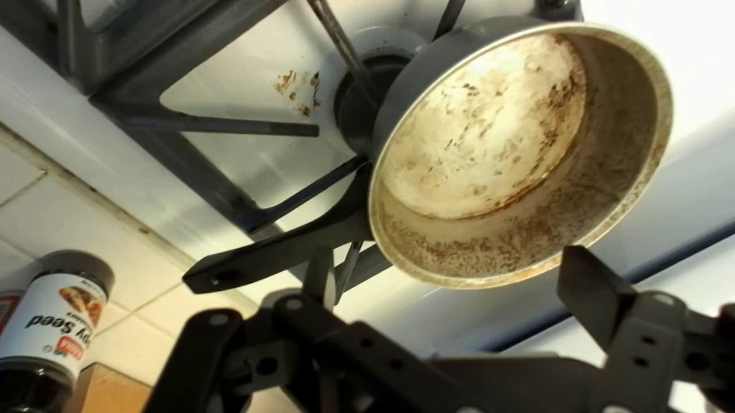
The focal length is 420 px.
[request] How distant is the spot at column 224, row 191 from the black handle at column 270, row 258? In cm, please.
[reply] It's about 8.2 cm.
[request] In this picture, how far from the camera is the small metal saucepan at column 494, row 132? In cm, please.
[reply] That's 26.3 cm.
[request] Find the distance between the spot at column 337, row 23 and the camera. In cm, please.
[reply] Roughly 21.2 cm.
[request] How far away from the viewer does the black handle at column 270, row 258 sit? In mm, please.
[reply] 229 mm or so.
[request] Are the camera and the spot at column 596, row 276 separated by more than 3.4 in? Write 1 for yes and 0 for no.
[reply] 1
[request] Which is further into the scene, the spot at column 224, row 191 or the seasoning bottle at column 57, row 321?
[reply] It would be the spot at column 224, row 191.
